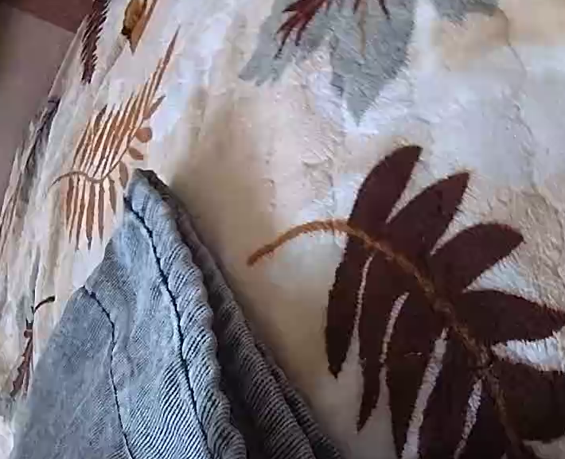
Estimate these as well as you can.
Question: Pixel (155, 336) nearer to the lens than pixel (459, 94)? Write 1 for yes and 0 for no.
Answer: 0

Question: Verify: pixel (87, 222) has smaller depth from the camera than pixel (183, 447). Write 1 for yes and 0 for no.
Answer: 0

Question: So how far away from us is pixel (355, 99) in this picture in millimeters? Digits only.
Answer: 144

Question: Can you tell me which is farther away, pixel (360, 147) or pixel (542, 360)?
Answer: pixel (360, 147)

